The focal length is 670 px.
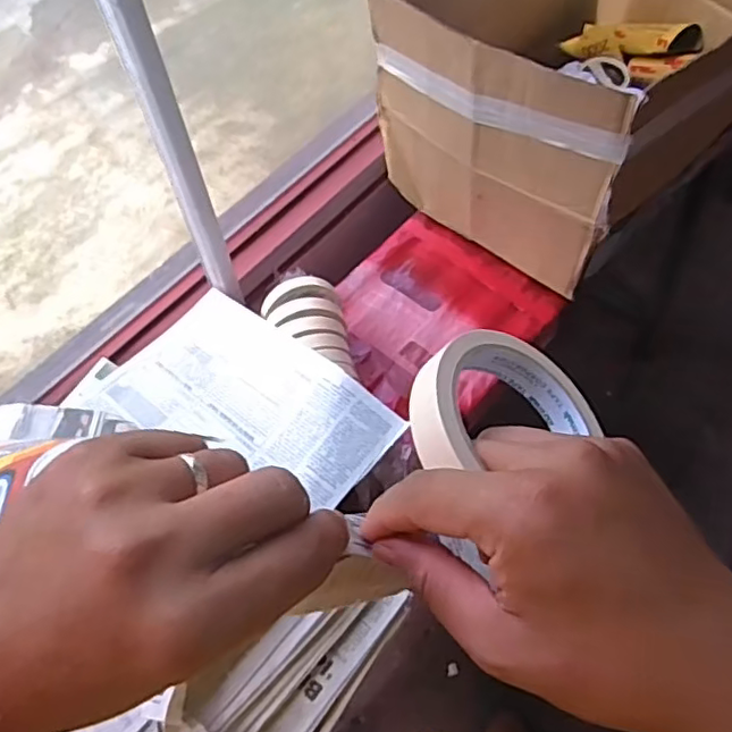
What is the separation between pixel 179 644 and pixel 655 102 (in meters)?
0.641

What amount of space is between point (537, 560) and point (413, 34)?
0.657m

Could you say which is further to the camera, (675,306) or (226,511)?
(675,306)

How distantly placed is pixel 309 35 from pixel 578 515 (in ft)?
7.918

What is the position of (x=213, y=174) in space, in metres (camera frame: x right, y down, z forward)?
(-0.465, -0.588, 2.112)

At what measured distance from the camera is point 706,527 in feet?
4.881

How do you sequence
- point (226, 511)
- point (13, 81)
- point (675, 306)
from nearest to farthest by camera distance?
1. point (226, 511)
2. point (675, 306)
3. point (13, 81)

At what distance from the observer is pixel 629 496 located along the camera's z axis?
0.727ft

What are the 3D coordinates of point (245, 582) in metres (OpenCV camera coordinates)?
(-0.036, 0.065, 0.203)

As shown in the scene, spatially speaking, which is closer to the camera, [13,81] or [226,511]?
[226,511]

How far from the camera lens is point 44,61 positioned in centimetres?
226.7

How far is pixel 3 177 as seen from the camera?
2050 mm

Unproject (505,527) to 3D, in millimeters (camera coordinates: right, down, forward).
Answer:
(45, 52, 213)

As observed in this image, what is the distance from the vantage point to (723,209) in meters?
1.768

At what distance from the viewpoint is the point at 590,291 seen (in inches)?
61.41

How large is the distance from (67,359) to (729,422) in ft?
4.484

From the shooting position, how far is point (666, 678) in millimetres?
198

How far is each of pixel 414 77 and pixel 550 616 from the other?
68.9cm

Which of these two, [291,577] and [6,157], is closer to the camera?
[291,577]

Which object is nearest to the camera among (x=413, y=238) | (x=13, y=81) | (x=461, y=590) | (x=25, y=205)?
(x=461, y=590)

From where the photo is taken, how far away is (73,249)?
6.235 feet

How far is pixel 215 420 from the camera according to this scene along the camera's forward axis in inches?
28.71

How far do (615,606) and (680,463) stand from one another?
147.6cm
